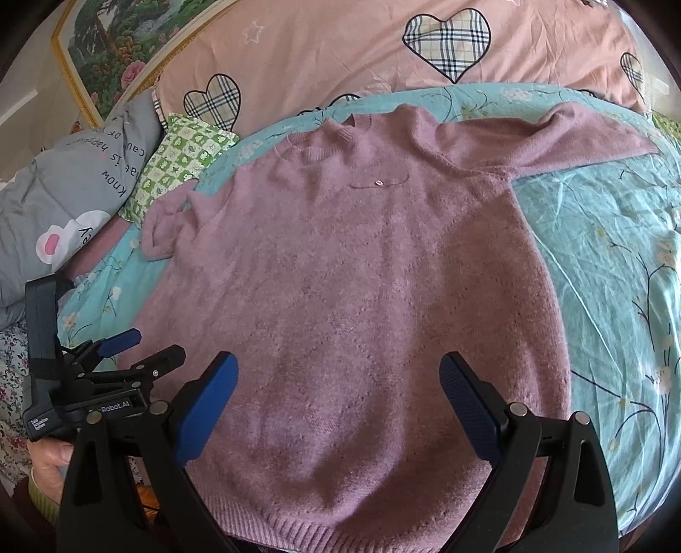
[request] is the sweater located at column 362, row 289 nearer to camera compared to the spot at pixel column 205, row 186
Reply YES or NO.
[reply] YES.
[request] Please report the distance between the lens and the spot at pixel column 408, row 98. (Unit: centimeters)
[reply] 39.3 centimeters.
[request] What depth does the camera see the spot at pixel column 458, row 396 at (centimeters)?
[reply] 8.7 centimeters.
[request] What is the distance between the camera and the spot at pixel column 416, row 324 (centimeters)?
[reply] 17.8 centimeters.
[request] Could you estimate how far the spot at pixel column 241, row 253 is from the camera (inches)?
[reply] 12.0 inches.
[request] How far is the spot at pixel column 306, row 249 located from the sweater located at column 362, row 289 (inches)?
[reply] 3.3 inches.
